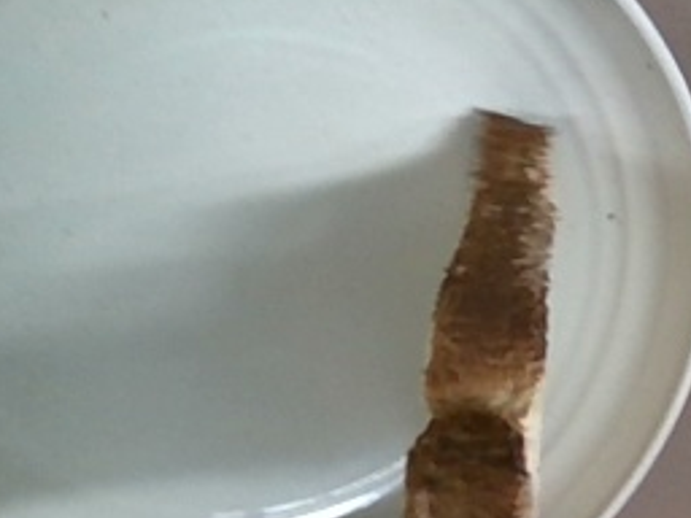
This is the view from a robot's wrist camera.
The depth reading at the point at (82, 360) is 22.1 cm.
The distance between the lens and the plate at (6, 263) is 21.1 cm.
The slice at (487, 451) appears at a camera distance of 13.9 cm.
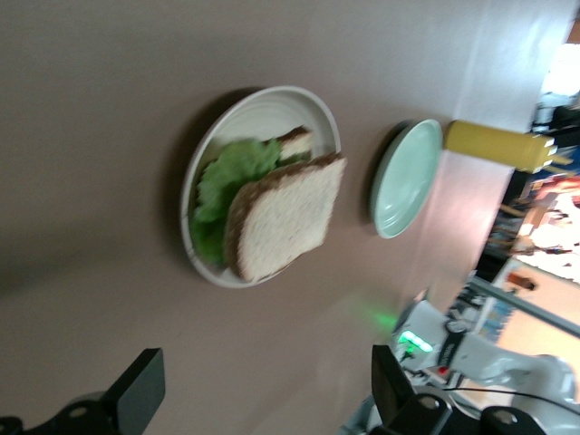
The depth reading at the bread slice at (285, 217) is 31.2 cm.
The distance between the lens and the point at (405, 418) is 9.7 cm.
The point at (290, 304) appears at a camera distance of 48.8 cm.
